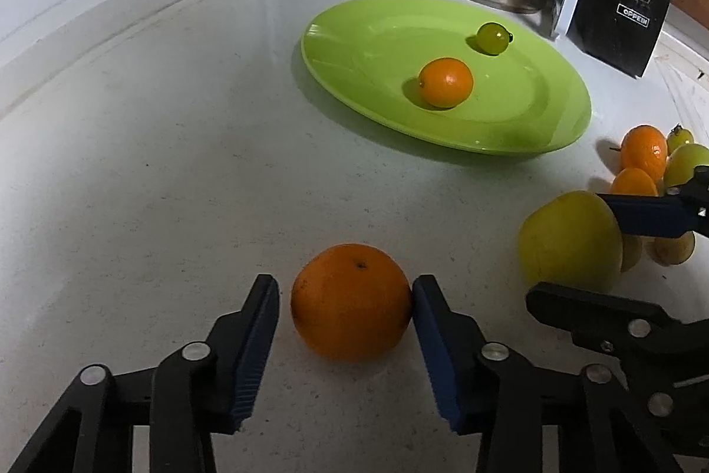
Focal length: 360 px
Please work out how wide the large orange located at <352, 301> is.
4.0 cm.

